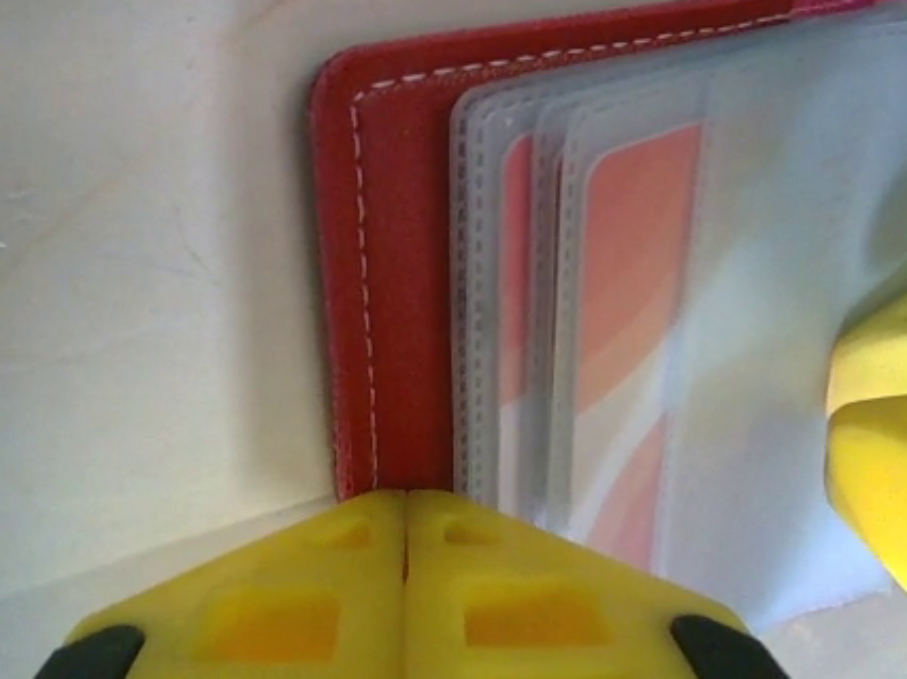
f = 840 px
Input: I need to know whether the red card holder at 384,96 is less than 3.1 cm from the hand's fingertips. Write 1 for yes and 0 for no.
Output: 0
